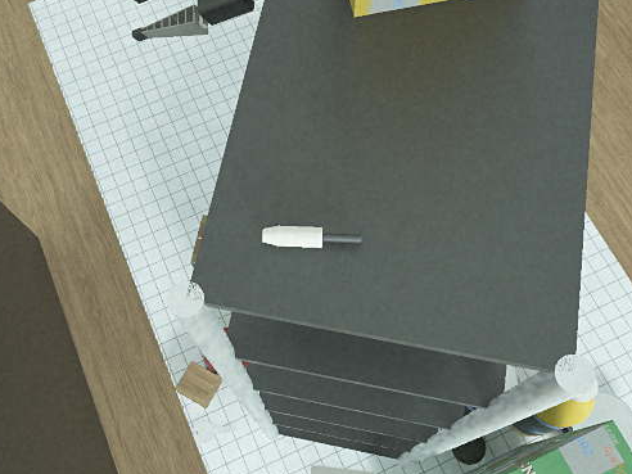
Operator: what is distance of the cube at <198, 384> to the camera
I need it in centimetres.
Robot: Roughly 94.4 cm
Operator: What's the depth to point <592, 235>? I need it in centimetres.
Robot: Roughly 105.5 cm
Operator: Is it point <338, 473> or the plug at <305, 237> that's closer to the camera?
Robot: The plug at <305, 237>
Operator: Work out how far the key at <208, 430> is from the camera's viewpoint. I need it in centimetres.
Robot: Roughly 96.3 cm
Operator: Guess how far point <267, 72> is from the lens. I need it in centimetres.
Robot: Roughly 37.1 cm
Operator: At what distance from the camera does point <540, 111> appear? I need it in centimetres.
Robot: Roughly 36.3 cm
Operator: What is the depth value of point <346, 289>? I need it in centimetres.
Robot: Roughly 33.2 cm
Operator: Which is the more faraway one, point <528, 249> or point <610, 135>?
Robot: Point <610, 135>
